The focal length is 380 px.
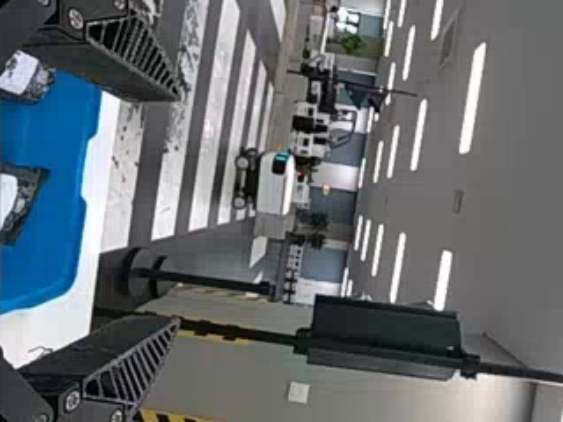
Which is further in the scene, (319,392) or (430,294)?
(430,294)

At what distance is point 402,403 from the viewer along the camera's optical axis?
2.402m

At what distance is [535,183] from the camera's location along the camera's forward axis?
2.684 m

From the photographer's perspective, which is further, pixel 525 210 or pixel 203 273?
pixel 203 273

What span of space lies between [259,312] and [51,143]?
2574 millimetres

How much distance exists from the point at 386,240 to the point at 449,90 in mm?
3364

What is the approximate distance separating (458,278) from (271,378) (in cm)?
241.3

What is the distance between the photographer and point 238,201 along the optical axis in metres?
4.985

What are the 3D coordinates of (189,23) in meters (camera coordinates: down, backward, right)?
(-1.302, -2.695, -0.633)

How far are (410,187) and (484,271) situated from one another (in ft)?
11.158

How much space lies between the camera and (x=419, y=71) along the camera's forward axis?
7.084 metres

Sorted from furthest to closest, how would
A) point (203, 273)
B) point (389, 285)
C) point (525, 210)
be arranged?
point (389, 285), point (203, 273), point (525, 210)

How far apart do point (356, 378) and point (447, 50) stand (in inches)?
198.29

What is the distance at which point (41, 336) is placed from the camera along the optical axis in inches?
23.69

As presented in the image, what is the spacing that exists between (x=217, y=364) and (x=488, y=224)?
104.37 inches

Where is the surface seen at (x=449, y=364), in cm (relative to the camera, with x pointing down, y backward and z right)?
(69.7, -164.7, 75.9)

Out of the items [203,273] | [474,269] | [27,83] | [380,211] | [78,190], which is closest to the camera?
[27,83]

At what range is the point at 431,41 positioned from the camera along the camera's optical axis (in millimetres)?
6647

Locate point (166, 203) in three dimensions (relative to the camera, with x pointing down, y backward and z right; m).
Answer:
(-0.058, -2.871, -0.831)

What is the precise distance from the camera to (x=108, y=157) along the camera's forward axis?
0.684 metres

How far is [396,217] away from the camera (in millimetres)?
7309

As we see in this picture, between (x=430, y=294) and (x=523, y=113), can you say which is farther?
(x=430, y=294)

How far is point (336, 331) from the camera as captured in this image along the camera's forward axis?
1.759 metres
